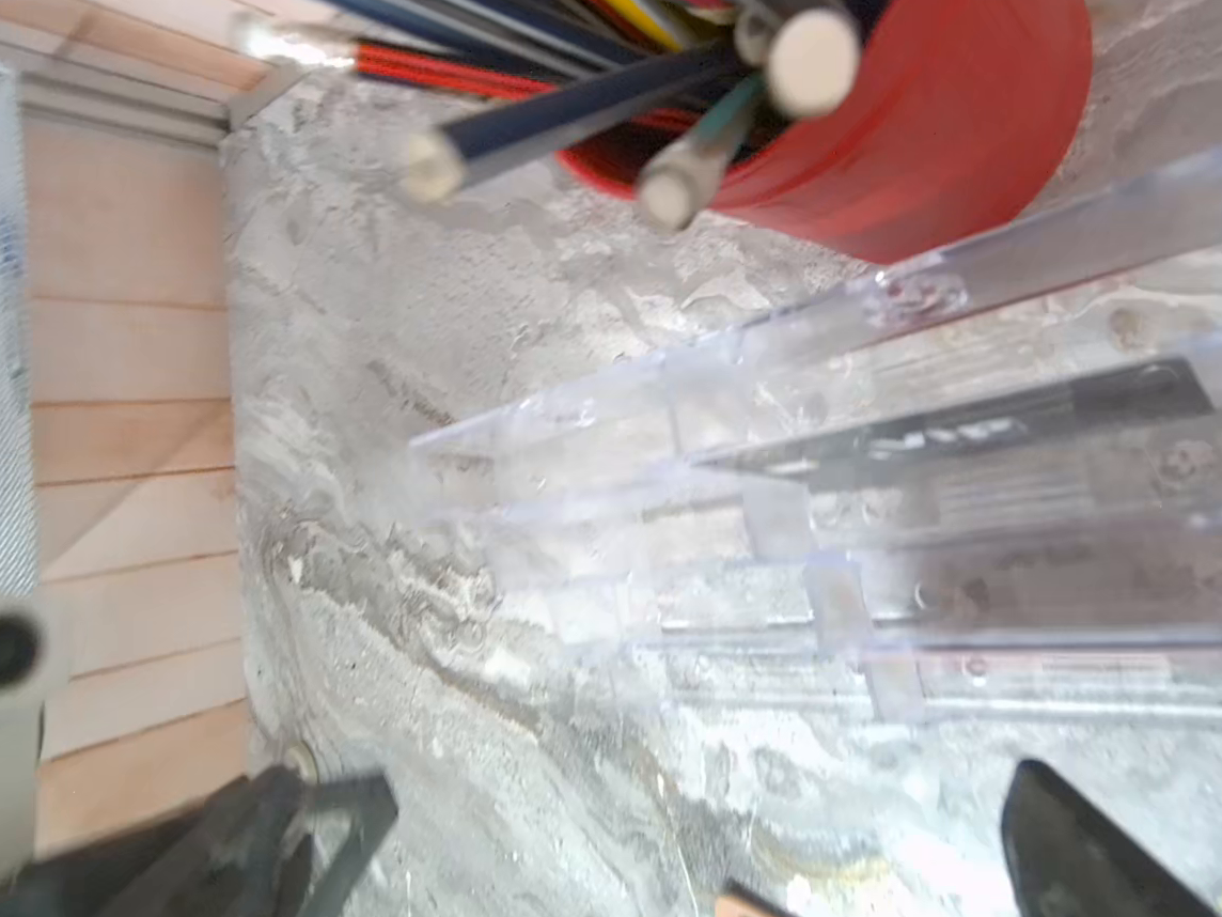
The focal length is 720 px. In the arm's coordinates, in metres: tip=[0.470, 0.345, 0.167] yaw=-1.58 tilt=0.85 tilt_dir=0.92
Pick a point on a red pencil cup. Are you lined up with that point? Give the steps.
Red pencil cup: pixel (938, 151)
Spot straight below the gripper: (986, 584)
Offset right in the image ~ 0.011 m (measured parallel to the ground, though from here the point appears left of the landing spot)
Offset up in the image ~ 0.096 m
Image right, in the arm's axes = (cos(yaw), sin(yaw)) = (cos(-1.58), sin(-1.58)) = (-0.009, -1.000)
Image up, in the arm's axes = (-sin(yaw), cos(yaw)) = (1.000, -0.009)
Move = offset right * image right + offset up * image up = 0.011 * (-0.009, -1.000) + 0.096 * (1.000, -0.009) = (0.096, -0.012) m
Goal = tip + move = (0.470, 0.345) + (0.096, -0.012) = (0.566, 0.333) m
Length of the move = sqrt(0.096**2 + (-0.012)**2) = 0.097 m
Lined up (within 0.02 m)? 0.097 >= 0.02, so no
